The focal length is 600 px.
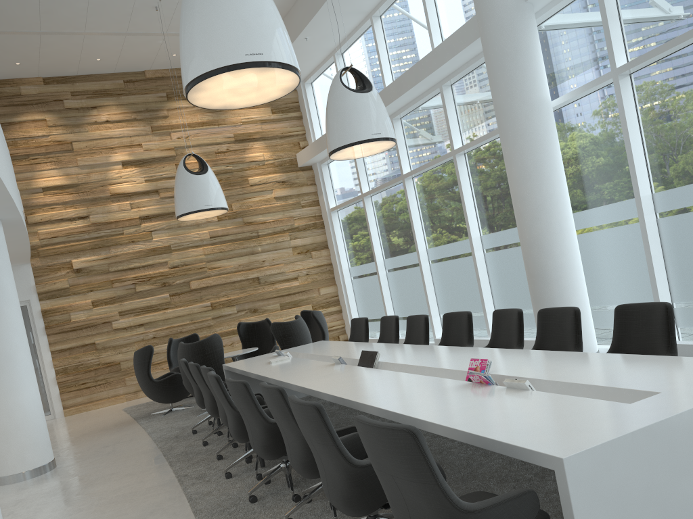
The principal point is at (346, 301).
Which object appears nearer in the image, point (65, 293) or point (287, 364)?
point (287, 364)

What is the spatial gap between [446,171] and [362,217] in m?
3.15

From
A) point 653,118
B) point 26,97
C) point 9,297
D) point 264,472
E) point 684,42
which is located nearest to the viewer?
point 264,472

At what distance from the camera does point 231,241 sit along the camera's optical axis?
13134mm

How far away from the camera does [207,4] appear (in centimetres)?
411

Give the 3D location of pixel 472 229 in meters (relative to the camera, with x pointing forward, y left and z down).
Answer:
(9.45, -1.98, -1.13)

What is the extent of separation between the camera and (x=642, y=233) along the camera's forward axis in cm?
658

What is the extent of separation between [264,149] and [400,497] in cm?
1198

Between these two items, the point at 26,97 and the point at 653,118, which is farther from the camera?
the point at 26,97

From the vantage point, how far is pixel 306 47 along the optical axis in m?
11.7

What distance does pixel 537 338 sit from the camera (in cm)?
511

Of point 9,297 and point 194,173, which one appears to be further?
point 194,173

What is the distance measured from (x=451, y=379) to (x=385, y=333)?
381 centimetres

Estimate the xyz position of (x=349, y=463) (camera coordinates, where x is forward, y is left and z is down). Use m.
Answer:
(2.99, -0.02, 0.81)

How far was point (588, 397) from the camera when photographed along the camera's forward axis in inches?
125

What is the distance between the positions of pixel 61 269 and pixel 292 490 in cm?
940

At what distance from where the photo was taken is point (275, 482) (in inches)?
196

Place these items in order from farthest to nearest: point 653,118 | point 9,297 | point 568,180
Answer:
point 568,180 > point 9,297 > point 653,118

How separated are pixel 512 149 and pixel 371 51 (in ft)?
17.3

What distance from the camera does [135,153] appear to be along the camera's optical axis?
1245cm

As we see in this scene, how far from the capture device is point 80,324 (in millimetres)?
11975

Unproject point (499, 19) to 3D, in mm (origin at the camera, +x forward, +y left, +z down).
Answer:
(6972, -1773, -3270)

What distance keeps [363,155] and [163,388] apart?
4.75m
